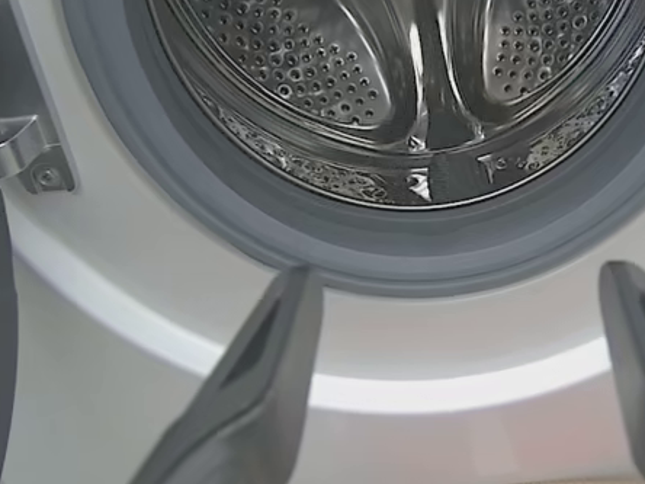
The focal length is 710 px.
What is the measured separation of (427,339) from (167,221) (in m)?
0.159

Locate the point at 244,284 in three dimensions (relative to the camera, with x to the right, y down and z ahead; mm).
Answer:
(-41, 23, 410)

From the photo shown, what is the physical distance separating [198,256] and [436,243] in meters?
0.129

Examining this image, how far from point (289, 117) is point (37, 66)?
0.400ft

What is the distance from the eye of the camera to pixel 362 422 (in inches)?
17.57

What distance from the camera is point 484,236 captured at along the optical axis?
38.2 centimetres

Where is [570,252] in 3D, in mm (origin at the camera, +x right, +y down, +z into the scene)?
(137, 6, 379)

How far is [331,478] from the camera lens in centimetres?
46.8

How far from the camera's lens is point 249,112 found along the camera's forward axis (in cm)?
38.5

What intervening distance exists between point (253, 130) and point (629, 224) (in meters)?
0.210

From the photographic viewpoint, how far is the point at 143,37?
347 millimetres

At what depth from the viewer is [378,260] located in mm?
392

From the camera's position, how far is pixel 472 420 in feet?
1.443

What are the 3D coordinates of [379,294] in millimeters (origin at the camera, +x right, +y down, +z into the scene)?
(33, 30, 405)

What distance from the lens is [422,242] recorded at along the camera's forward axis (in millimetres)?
387

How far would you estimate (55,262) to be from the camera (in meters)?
0.397

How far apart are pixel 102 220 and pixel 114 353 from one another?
8.2 cm

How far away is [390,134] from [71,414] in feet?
0.838
